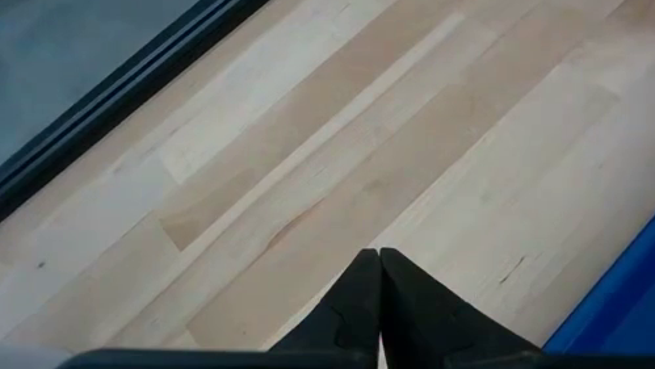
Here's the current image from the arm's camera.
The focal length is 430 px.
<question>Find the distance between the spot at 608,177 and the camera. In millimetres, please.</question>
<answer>264</answer>
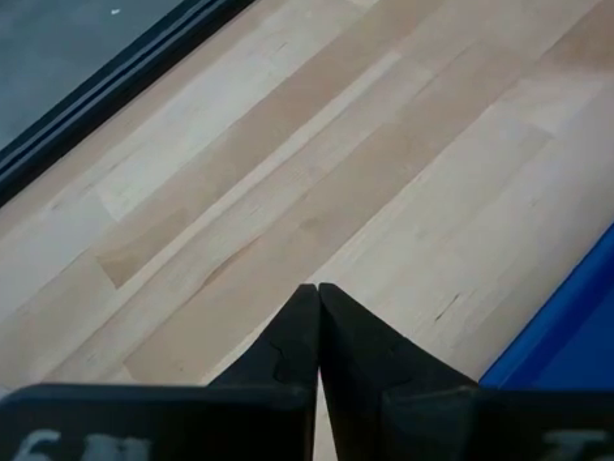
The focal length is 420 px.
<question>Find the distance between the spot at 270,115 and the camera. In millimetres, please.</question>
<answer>351</answer>
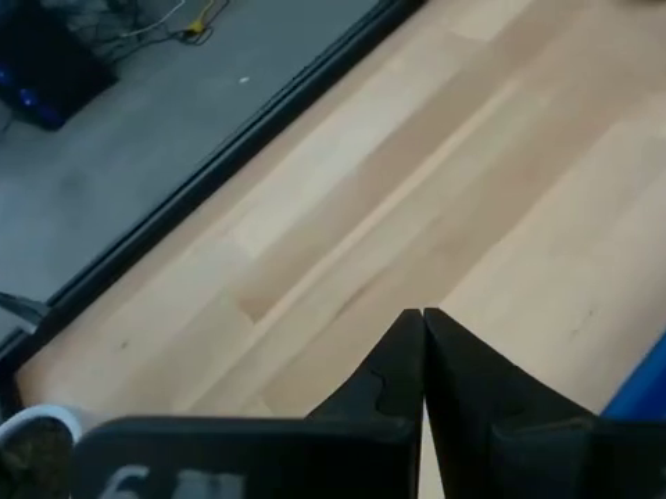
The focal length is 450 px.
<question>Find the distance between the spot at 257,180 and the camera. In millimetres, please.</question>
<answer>427</answer>
